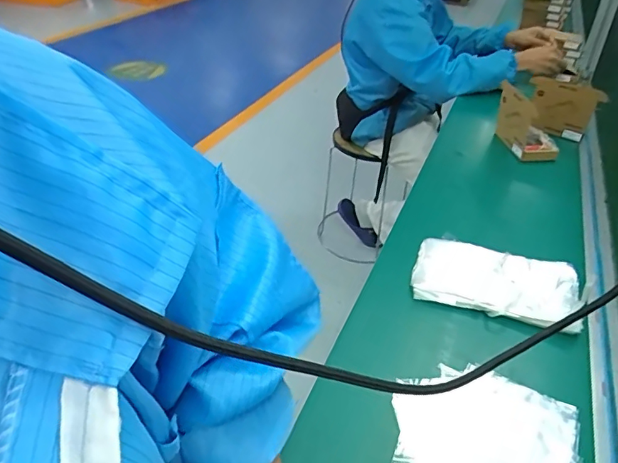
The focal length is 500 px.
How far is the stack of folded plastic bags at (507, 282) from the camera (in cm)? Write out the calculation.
Edge pixels: (413, 267), (584, 300)
Real size: about 24.5 cm
Apparent size = sqrt((584 - 413)^2 + (300 - 267)^2) = 174 px
Depth = focal length * real size / apparent size = 500 * 24.5 / 174 = 70.4 cm
